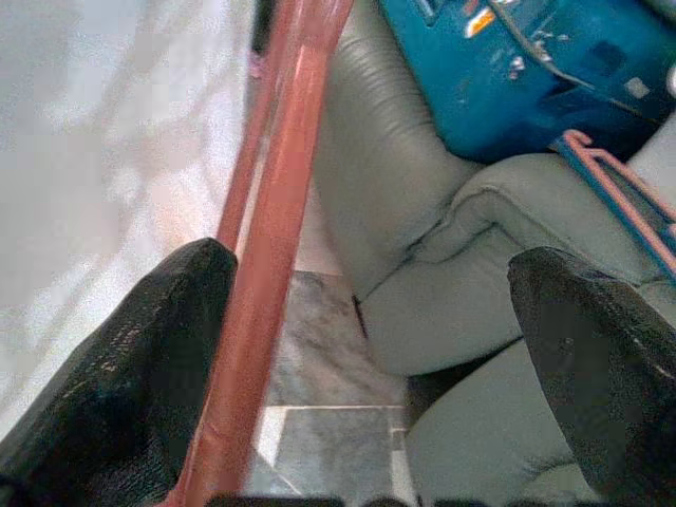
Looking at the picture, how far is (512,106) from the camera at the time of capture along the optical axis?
56.2 cm

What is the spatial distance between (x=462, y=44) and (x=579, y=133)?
0.213 metres

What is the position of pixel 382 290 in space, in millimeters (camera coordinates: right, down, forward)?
(85, 77, 803)

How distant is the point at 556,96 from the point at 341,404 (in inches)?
24.80

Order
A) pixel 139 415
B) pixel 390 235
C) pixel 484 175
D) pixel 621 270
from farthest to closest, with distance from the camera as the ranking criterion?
pixel 390 235 > pixel 484 175 > pixel 621 270 > pixel 139 415

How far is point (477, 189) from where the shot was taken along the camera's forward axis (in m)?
0.572

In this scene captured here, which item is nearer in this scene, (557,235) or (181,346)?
(181,346)

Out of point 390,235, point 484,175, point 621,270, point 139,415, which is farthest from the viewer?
point 390,235

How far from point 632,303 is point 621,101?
24.83 inches

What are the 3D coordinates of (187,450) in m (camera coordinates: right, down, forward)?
(-0.028, 0.038, 0.080)

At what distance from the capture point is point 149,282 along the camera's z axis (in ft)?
0.250

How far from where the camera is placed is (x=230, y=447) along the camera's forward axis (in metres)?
0.091

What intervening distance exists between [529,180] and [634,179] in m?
0.133

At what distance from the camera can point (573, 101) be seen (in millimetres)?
552

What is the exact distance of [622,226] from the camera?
18.85 inches

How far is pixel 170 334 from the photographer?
6.7cm

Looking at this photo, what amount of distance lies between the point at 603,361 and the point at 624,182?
1.809 ft

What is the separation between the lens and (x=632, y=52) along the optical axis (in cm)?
52.2

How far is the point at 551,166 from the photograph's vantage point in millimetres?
529

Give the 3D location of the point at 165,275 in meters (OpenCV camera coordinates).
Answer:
(-0.031, 0.005, 0.078)

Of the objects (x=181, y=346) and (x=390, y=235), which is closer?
(x=181, y=346)

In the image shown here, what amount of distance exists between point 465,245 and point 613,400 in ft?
1.865

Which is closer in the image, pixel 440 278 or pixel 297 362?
pixel 440 278
